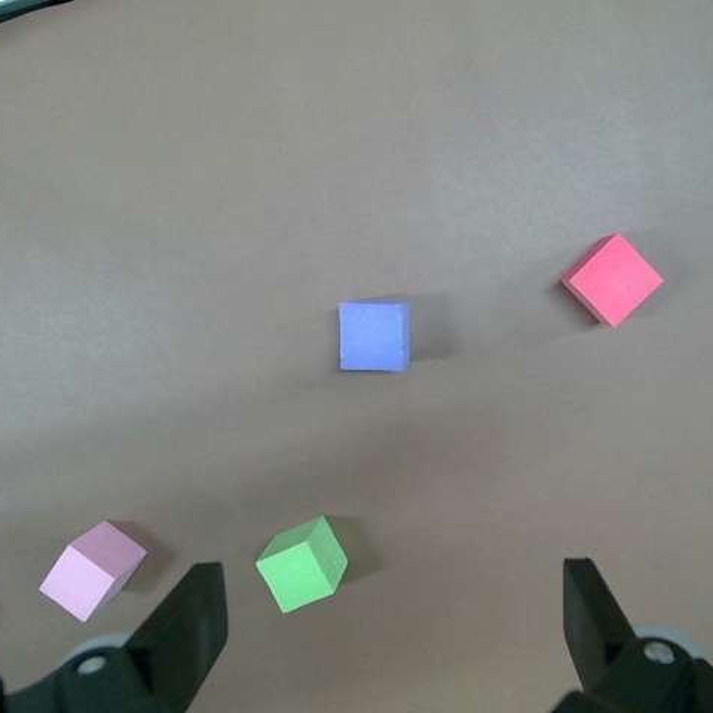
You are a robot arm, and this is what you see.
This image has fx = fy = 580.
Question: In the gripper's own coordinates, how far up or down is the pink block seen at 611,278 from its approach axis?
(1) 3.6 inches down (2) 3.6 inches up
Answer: (2) 3.6 inches up

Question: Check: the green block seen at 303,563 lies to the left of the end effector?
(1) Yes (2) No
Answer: (1) Yes

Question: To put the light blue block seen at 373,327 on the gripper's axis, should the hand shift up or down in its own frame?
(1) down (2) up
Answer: (2) up

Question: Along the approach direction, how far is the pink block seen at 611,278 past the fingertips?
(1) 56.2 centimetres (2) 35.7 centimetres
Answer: (2) 35.7 centimetres

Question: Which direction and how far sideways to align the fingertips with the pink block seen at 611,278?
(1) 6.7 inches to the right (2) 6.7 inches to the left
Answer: (1) 6.7 inches to the right

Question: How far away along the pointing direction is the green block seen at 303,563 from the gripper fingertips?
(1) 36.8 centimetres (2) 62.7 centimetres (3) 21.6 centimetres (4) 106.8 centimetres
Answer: (1) 36.8 centimetres

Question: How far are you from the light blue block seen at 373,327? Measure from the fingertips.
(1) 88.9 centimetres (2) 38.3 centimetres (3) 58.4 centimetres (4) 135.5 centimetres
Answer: (2) 38.3 centimetres

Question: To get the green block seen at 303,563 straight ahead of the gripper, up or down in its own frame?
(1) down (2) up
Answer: (1) down

